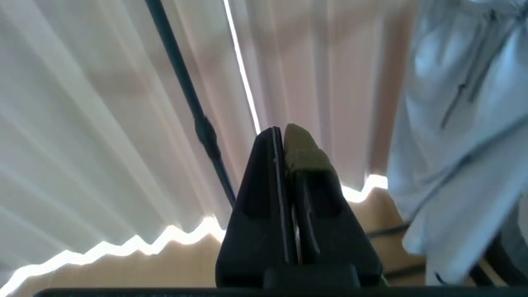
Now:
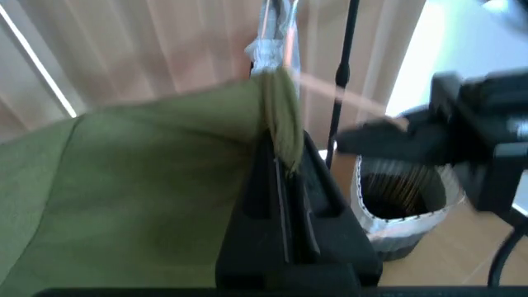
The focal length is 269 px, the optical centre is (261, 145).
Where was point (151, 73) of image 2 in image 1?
[318, 32]
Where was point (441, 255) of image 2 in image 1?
out of view
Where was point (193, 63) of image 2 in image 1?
[360, 25]
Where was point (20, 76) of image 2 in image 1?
[214, 26]
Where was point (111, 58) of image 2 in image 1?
[287, 14]
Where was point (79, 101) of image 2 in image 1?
[251, 54]
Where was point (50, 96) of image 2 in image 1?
[231, 46]
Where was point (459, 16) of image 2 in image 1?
out of view
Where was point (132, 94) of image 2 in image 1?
[295, 53]
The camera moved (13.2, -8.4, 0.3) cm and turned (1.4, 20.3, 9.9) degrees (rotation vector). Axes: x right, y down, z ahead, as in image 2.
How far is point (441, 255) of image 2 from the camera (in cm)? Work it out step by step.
Same point in image 1: out of view, so can't triangulate
Estimated depth ≈ 106.6 cm
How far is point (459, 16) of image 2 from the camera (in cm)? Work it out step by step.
Same point in image 1: out of view, so can't triangulate
Estimated depth ≈ 95.7 cm
